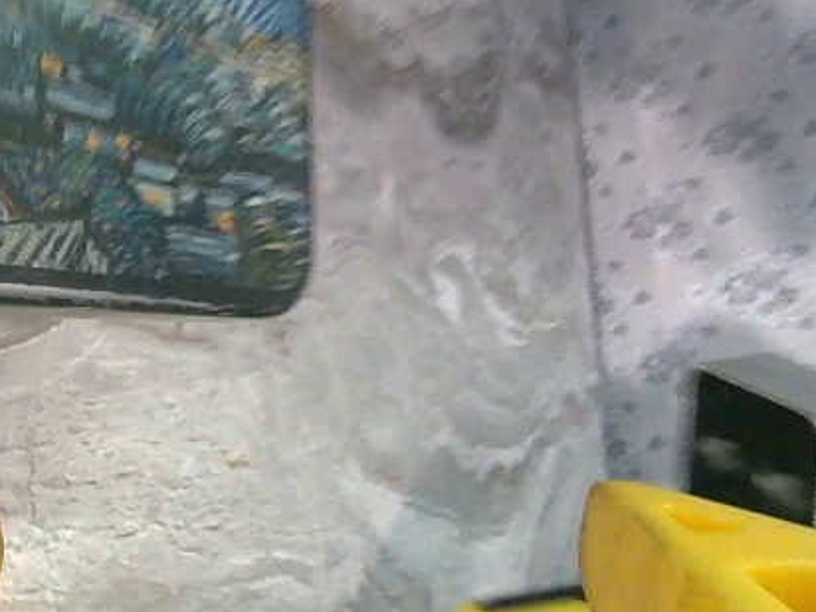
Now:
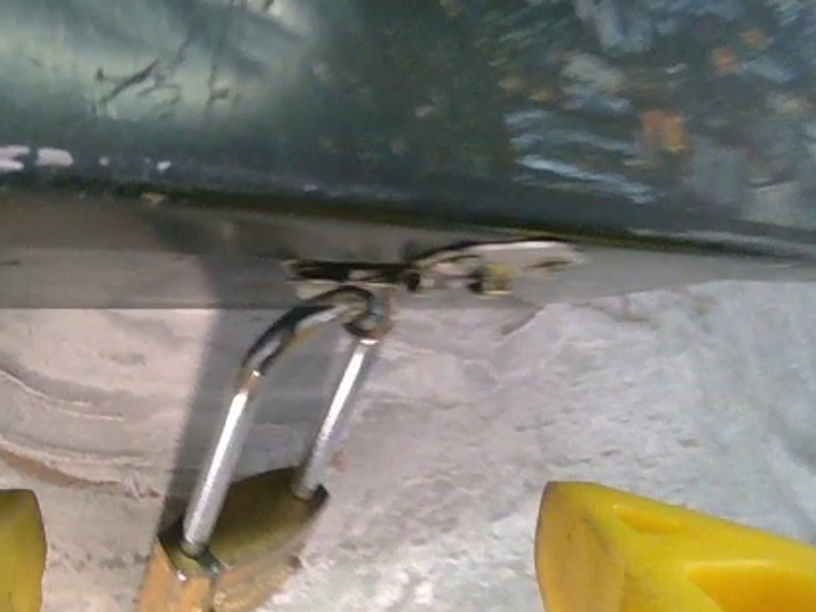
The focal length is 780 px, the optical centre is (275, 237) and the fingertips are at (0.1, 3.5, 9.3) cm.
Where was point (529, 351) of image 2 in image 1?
[31, 368]
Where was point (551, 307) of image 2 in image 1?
[73, 323]
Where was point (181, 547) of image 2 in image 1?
out of view
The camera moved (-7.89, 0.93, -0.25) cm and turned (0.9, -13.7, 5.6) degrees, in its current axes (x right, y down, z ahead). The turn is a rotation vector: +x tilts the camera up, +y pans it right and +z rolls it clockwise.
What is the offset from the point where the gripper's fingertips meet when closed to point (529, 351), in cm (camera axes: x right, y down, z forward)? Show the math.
In image 1: (31, 368)
Lens distortion: small
With the camera's turn undone = (31, 368) rotated by (-0.9, 13.7, -5.6) degrees = (238, 388)
Shift in x = 238 - 529 = -291 px
Pixels from centre = 238 - 275 = -37 px
Depth = (focal length * move right - pixels from centre * move ahead) / shift = (780 * (-7.89) - (-37) * (-0.25)) / (-291) = (-6154.2 - 9.25) / (-291) = -6163.45 / (-291) = 21.2 cm
Right of the camera = (x - centre x) * depth / focal length = (529 - 275) * 21.2 / 780 = 6.9 cm
Down from the camera = (y - centre y) * depth / focal length = (351 - 237) * 21.2 / 780 = 3.1 cm
From the fingertips = (right, down, depth) - fingertips = (6.9, 3.1, 21.2) - (0.1, 3.5, 9.3) = (6.8, -0.4, 11.9) cm
Is that point where the fingertips would close? no
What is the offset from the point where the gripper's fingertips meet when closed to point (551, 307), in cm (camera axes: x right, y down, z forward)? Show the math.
In image 1: (73, 323)
Lens distortion: small
With the camera's turn undone = (73, 323) rotated by (-0.9, 13.7, -5.6) degrees = (273, 342)
Shift in x = 273 - 551 = -278 px
Pixels from centre = 273 - 275 = -2 px
Depth = (focal length * move right - pixels from centre * move ahead) / shift = (780 * (-7.89) - (-2) * (-0.25)) / (-278) = (-6154.2 - 0.5) / (-278) = -6154.7 / (-278) = 22.1 cm
Right of the camera = (x - centre x) * depth / focal length = (551 - 275) * 22.1 / 780 = 7.8 cm
Down from the camera = (y - centre y) * depth / focal length = (307 - 237) * 22.1 / 780 = 2.0 cm
From the fingertips = (right, down, depth) - fingertips = (7.8, 2.0, 22.1) - (0.1, 3.5, 9.3) = (7.7, -1.5, 12.8) cm
Is that point where the fingertips would close? no
